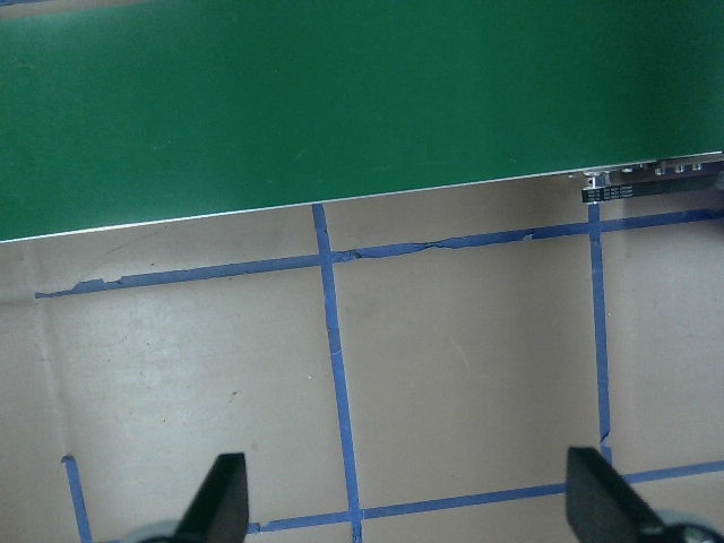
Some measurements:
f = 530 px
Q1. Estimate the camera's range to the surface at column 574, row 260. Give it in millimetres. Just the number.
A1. 466

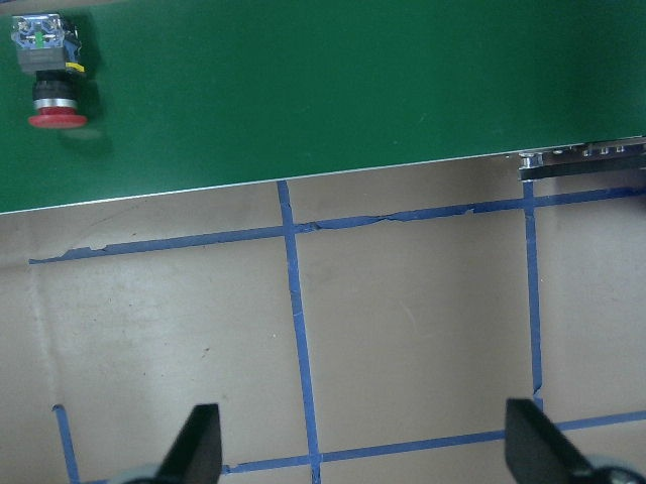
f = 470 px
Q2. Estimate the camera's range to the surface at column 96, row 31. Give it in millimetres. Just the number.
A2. 359

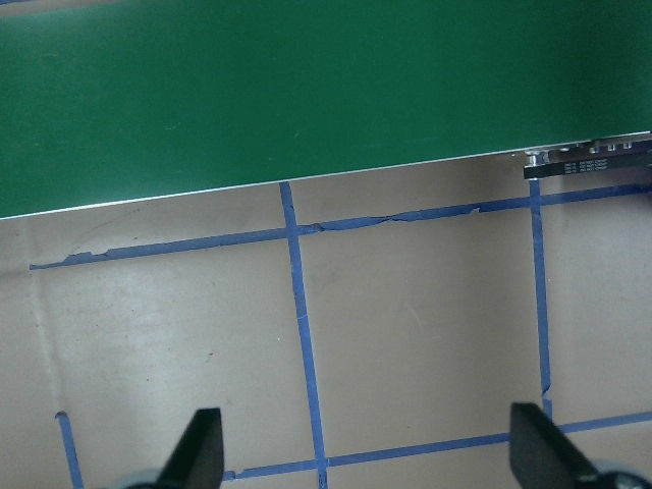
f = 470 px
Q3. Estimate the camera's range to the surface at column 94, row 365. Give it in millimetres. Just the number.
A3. 464

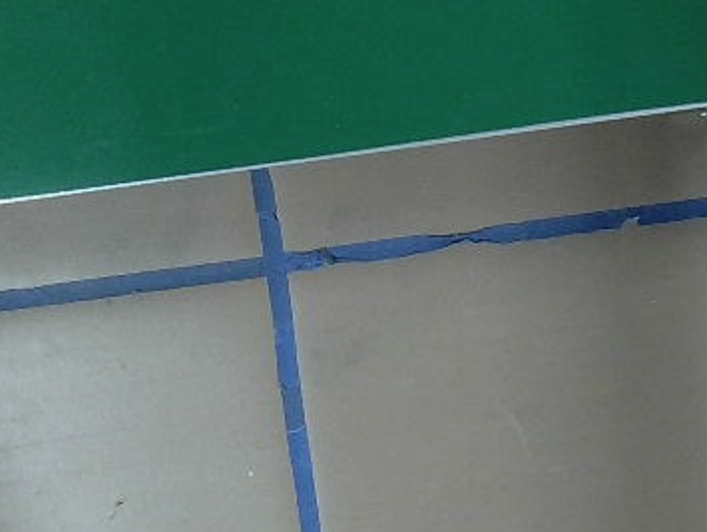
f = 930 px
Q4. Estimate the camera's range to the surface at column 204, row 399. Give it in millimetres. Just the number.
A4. 464

